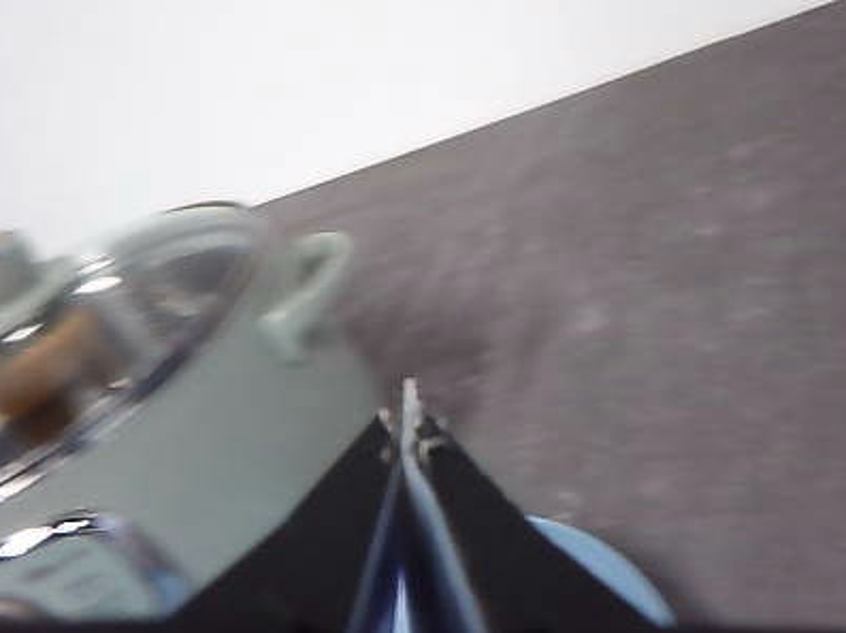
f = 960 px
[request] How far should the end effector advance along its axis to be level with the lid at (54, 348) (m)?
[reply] Around 0.308 m
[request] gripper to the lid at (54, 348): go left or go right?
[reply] Left
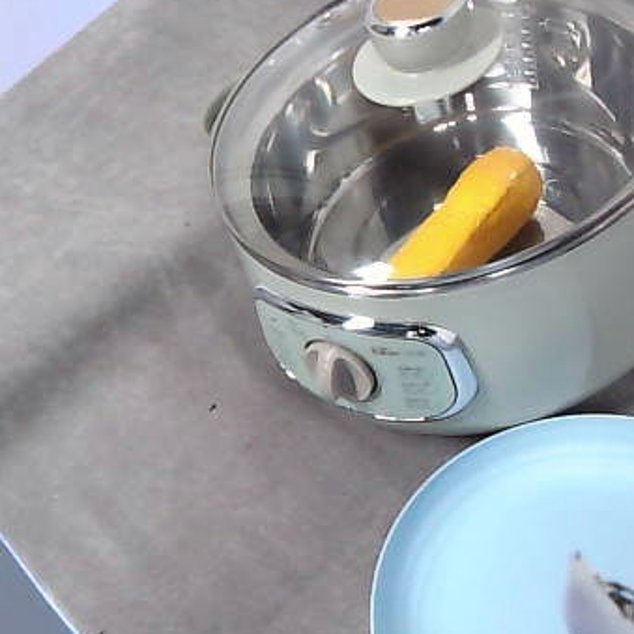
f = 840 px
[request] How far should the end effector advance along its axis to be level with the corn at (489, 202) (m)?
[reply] Around 0.333 m
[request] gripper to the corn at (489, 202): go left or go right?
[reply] Right
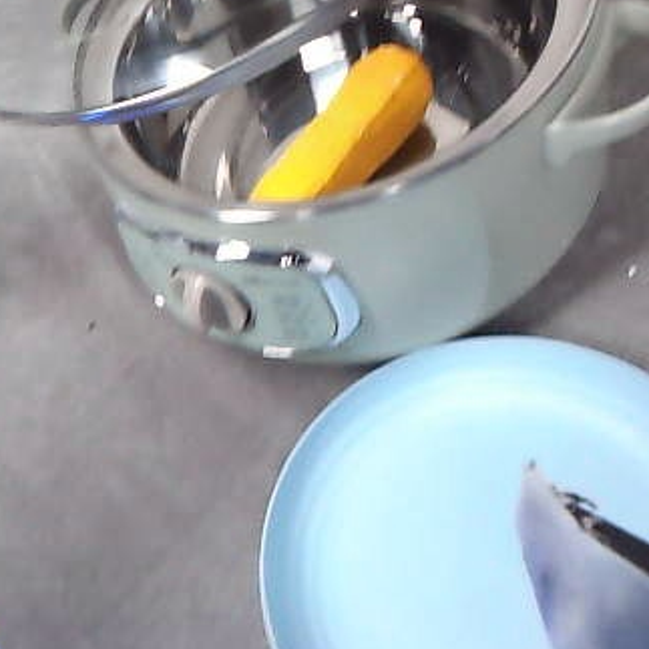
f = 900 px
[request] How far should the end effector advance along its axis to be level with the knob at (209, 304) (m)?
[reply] Around 0.261 m
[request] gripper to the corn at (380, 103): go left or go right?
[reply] Right
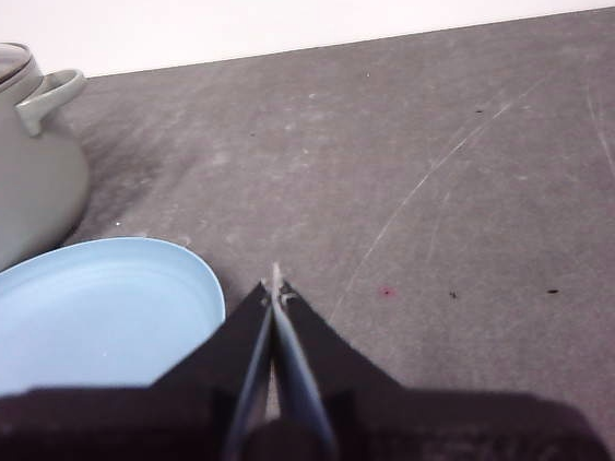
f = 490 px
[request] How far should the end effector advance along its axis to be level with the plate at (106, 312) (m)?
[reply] Around 0.155 m
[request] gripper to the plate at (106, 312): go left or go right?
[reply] Left
